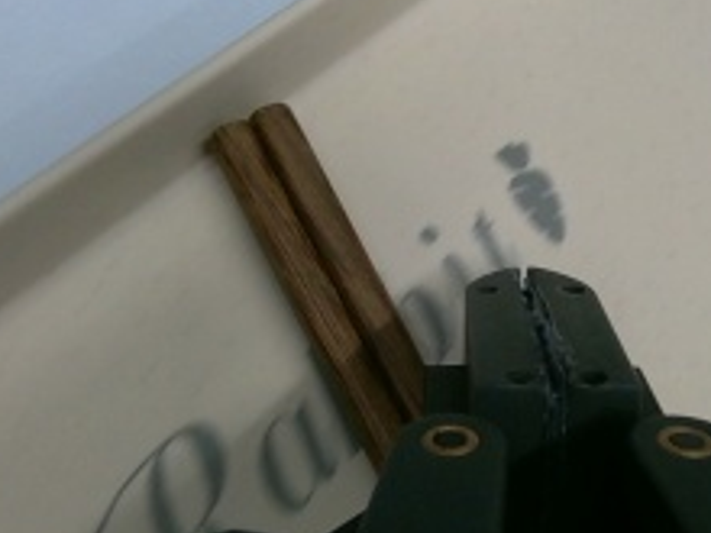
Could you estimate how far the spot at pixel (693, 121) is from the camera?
approximately 13.7 centimeters

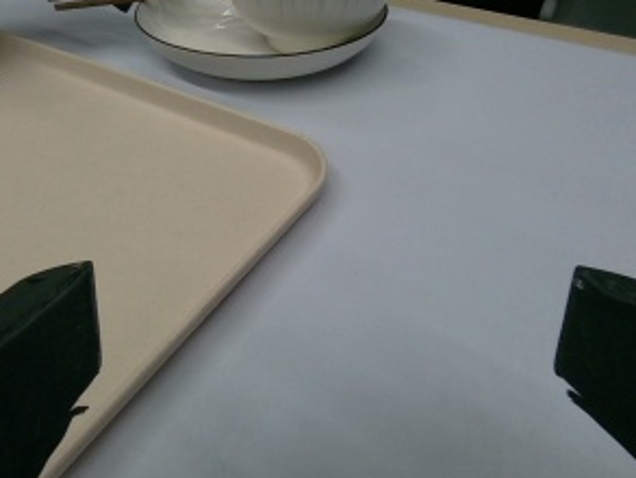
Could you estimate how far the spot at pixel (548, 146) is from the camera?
approximately 27.3 centimeters

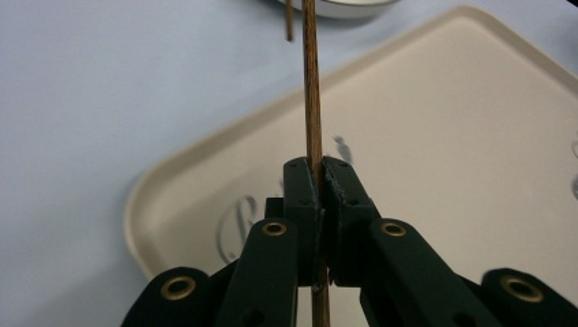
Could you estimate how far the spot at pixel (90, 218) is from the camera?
approximately 14.1 centimeters

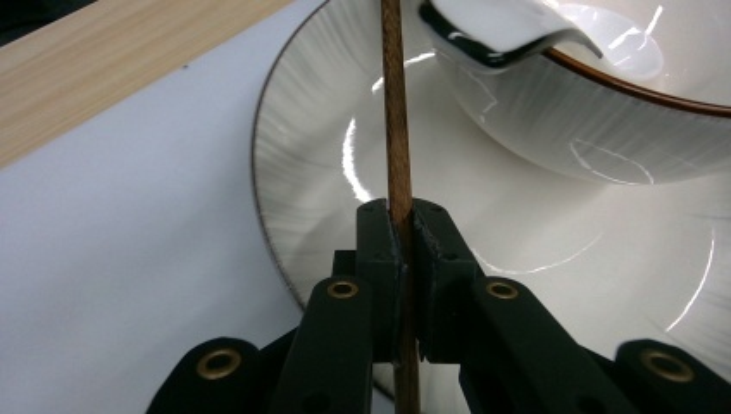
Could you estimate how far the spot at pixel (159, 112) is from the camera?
approximately 15.6 centimeters

